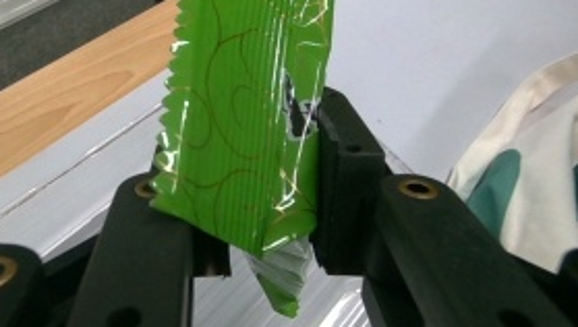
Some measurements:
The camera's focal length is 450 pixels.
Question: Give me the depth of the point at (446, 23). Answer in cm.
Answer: Roughly 41.7 cm.

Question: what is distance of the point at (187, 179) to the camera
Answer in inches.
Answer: 2.9 in or so.

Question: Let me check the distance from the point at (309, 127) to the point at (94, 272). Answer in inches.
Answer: Approximately 1.8 in.

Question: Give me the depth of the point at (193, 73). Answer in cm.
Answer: It's 7.4 cm away.

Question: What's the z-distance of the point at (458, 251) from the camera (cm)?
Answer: Depth: 6.7 cm.

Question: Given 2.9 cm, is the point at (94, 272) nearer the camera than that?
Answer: Nope

